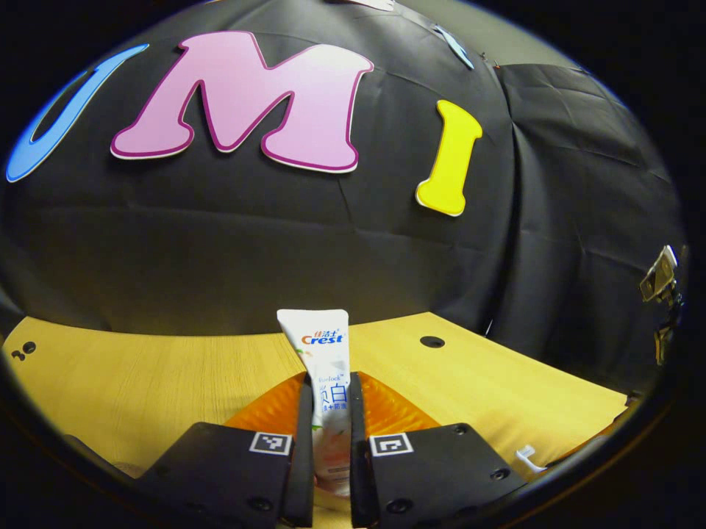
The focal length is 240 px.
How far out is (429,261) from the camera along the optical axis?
0.48 m

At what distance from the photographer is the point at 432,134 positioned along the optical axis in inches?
14.99

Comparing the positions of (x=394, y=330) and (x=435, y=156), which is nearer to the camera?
(x=435, y=156)

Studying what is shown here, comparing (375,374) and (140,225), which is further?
(375,374)

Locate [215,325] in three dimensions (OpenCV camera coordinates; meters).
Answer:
(-0.219, 0.110, 0.320)

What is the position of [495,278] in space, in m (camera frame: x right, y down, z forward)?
(0.463, 0.046, 0.663)

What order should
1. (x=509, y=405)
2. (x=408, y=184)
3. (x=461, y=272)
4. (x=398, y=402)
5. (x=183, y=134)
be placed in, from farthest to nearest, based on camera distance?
(x=461, y=272) → (x=408, y=184) → (x=509, y=405) → (x=183, y=134) → (x=398, y=402)

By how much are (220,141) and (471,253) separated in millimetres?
590

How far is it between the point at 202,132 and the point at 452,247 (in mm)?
530

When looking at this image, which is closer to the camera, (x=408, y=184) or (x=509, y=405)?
(x=509, y=405)

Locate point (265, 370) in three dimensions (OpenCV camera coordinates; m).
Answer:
(-0.119, 0.167, 0.279)

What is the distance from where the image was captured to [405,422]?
0.07 metres

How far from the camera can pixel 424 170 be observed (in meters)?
0.40

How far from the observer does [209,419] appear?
0.16m

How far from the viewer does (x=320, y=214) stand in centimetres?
33.4

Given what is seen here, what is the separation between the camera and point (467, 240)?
0.53 m

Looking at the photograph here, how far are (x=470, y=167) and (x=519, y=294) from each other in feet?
1.61

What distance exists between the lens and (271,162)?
0.904ft

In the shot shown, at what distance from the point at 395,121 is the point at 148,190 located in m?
0.40

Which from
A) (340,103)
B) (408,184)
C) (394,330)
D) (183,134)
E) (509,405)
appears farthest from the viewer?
(394,330)

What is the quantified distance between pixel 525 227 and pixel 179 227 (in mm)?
872

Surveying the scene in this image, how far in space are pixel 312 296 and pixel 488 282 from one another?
0.56 meters

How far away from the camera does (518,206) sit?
0.61m
